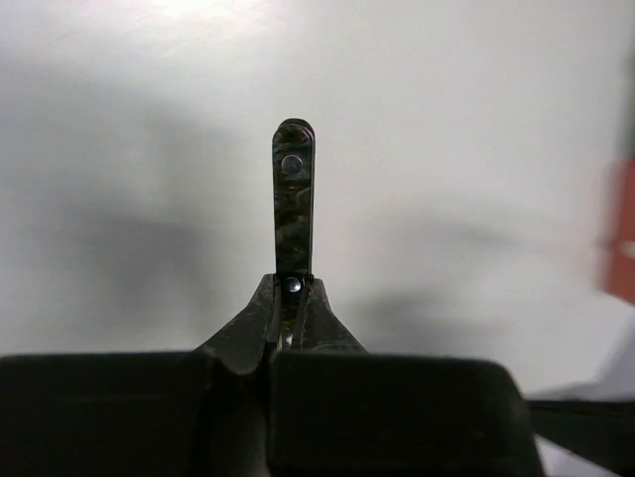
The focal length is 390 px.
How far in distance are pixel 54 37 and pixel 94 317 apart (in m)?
0.134

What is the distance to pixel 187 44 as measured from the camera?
0.551 ft

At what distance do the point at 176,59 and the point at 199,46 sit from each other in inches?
0.47

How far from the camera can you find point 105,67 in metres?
0.160

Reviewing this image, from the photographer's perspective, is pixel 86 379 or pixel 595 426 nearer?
pixel 86 379

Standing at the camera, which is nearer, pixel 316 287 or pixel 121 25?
pixel 316 287

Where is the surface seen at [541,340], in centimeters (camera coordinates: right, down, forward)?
(26.2, 11.1, 43.8)

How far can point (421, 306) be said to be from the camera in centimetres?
31.8

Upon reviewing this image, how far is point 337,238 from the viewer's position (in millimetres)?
251

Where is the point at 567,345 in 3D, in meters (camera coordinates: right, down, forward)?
(0.314, 0.126, 0.471)

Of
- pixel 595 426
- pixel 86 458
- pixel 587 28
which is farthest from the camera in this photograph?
pixel 587 28

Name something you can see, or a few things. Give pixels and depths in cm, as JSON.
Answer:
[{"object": "dark patterned handle", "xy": [295, 204], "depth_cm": 12.1}]

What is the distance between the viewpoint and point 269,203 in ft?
0.720

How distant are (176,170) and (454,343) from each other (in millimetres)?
298

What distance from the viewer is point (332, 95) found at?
206 mm

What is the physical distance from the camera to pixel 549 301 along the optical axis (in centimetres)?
40.3

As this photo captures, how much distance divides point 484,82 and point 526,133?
62 mm

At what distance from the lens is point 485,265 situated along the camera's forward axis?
33.0 cm
